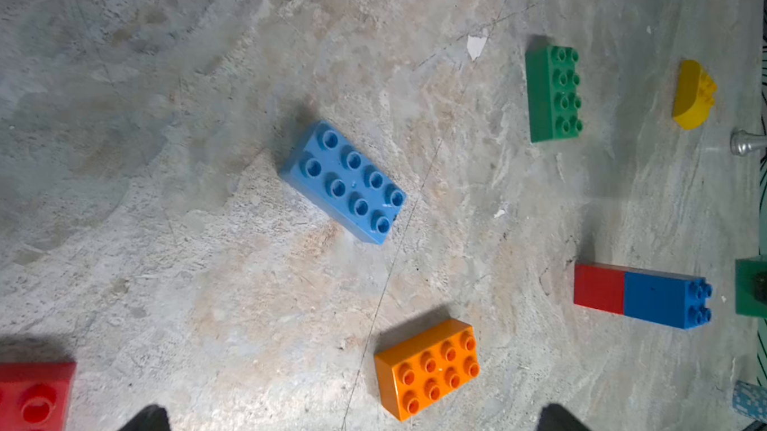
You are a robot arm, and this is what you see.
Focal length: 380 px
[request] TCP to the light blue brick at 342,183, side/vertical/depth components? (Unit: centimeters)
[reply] You'd move 0.5 centimeters to the left, 1.0 centimeters up and 11.2 centimeters forward.
